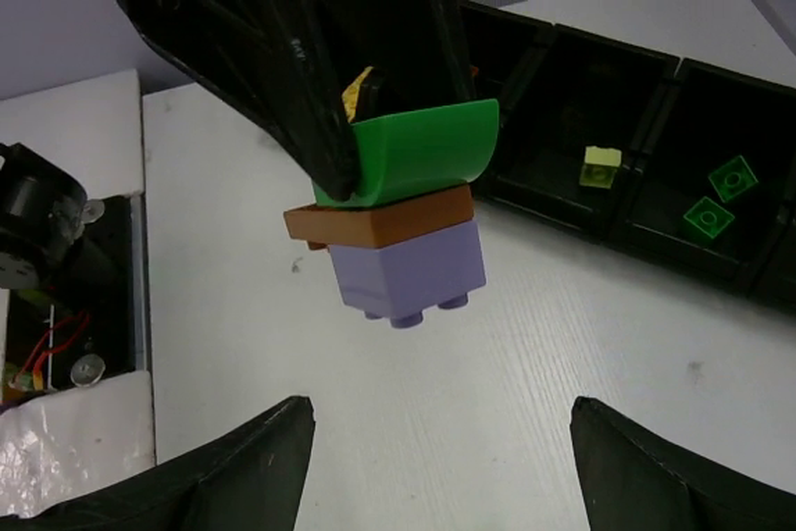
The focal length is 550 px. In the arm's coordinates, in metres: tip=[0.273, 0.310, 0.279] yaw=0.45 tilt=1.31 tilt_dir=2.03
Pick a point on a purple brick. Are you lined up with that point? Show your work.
Purple brick: at (409, 273)
Spot straight below the gripper: (460, 526)
Offset right in the picture ≈ -0.007 m
Offset up in the picture ≈ 0.028 m
Picture right, in the arm's axes = (cos(yaw), sin(yaw)) = (cos(0.45), sin(0.45)) = (0.900, 0.435)
Picture up, in the arm's axes = (-sin(yaw), cos(yaw)) = (-0.435, 0.900)
Move = offset right * picture right + offset up * picture up = -0.007 * (0.900, 0.435) + 0.028 * (-0.435, 0.900) = (-0.018, 0.022) m
Goal = tip + move = (0.273, 0.310) + (-0.018, 0.022) = (0.255, 0.332) m
Distance to move = sqrt((-0.018)^2 + 0.022^2) = 0.028 m
Lined up (within 0.02 m)? 0.028 >= 0.02, so no
